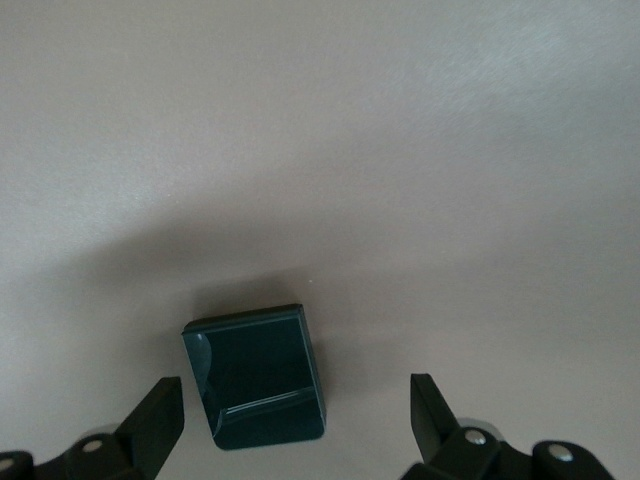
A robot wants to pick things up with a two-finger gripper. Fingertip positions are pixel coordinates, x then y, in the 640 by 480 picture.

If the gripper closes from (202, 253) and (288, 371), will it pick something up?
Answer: No

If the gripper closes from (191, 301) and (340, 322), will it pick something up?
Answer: No

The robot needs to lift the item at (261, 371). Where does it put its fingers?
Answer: [[193, 383], [334, 364]]

